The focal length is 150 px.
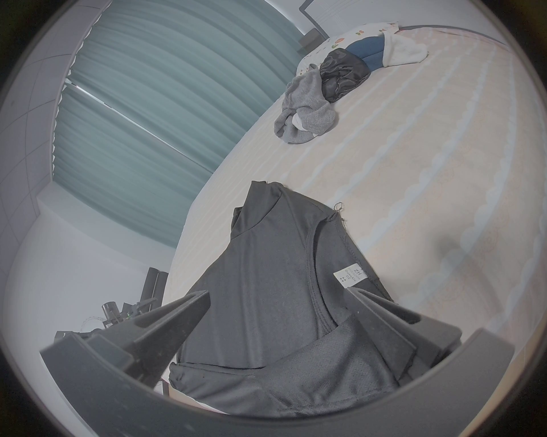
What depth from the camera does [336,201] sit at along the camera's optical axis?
19.9cm

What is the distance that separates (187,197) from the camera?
1.776 metres

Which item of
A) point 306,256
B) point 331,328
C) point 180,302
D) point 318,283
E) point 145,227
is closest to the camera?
point 180,302

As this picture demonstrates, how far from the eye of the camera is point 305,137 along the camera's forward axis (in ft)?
1.069

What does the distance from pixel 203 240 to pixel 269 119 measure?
726 mm

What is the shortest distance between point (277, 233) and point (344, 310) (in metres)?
0.157

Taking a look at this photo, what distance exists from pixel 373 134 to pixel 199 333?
55.7 centimetres

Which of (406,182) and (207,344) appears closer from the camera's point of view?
(406,182)

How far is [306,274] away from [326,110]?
1.070 feet

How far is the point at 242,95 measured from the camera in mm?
1159

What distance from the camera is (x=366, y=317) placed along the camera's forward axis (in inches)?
2.42

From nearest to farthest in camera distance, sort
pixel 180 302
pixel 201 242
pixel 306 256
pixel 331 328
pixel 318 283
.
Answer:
pixel 180 302 < pixel 331 328 < pixel 318 283 < pixel 306 256 < pixel 201 242

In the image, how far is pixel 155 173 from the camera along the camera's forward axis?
147.4 cm

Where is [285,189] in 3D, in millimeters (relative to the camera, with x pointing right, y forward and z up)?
(22, 276, 55)

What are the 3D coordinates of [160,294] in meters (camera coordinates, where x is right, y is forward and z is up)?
(-1.577, 1.602, -1.067)

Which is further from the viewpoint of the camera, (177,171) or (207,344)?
(177,171)

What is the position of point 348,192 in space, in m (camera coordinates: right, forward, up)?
(0.105, 0.191, 0.036)

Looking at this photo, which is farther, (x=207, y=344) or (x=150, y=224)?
(x=150, y=224)

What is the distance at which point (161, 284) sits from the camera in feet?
5.649

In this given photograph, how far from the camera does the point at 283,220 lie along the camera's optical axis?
0.841 feet

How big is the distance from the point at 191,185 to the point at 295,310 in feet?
6.294

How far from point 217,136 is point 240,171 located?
109.1cm

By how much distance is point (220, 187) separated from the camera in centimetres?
76.9
